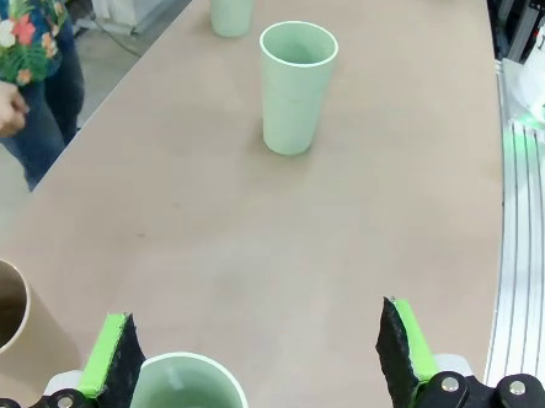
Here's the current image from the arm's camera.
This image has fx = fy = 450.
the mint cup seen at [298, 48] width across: 72 mm
